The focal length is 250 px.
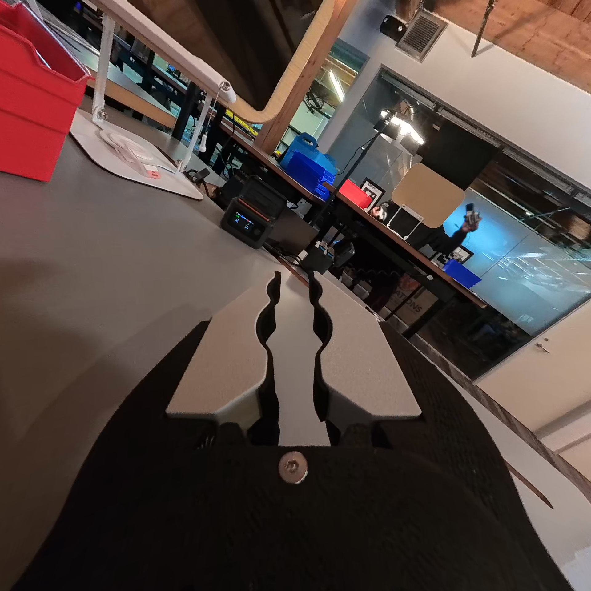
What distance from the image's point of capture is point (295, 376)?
0.759 feet

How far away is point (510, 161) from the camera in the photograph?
2983mm

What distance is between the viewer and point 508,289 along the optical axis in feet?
10.409

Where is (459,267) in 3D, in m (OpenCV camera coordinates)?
(1.092, -0.186, 1.655)

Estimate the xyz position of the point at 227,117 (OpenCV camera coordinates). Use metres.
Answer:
(-0.634, -1.660, 2.316)

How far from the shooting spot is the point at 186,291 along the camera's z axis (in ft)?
0.755

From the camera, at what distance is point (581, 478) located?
3.034 metres

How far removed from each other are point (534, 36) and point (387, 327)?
4425mm

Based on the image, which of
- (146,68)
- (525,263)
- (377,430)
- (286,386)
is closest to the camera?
(377,430)

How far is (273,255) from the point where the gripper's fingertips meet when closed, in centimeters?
30.2

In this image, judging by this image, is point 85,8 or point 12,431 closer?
point 12,431

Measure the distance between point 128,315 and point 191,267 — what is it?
10.0cm

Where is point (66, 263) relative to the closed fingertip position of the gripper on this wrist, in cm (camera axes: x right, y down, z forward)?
(-16.3, -1.0, 2.3)

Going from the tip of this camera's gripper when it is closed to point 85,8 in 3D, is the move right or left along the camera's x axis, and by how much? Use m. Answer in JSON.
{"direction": "left", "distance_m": 1.423}

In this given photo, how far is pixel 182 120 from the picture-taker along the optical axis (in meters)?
0.697

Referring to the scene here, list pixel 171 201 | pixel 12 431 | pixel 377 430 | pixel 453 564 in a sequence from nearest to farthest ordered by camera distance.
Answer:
pixel 453 564
pixel 377 430
pixel 12 431
pixel 171 201

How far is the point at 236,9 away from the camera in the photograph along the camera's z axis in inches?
13.50

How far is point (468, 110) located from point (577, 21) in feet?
3.281

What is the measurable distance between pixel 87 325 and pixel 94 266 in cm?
6.1

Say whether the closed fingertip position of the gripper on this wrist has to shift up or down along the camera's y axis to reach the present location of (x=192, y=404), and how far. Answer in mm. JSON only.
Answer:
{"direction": "down", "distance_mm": 43}

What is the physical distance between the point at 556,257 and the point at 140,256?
4.252 meters

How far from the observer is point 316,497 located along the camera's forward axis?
0.151ft

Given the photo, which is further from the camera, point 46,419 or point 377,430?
point 46,419

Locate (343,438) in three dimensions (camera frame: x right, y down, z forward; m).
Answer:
(0.012, 0.035, 0.060)

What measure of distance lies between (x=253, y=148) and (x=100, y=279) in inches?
75.78

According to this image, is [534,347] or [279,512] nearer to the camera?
[279,512]

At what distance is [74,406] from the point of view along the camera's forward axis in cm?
11.9
